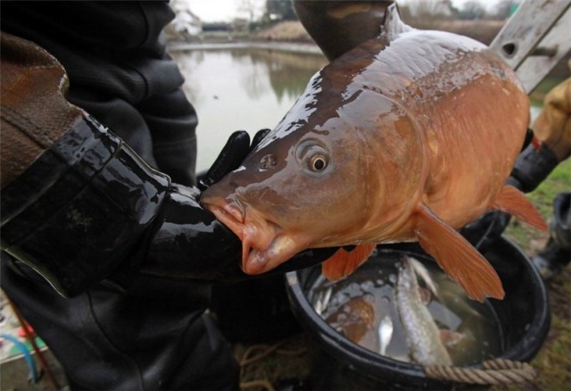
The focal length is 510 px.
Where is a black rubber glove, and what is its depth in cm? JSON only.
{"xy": [207, 235], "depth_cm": 44.3}
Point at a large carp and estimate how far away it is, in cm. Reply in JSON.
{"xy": [386, 158], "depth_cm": 50.1}
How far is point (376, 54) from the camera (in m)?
0.58
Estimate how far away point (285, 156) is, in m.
0.47
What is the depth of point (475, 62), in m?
0.62
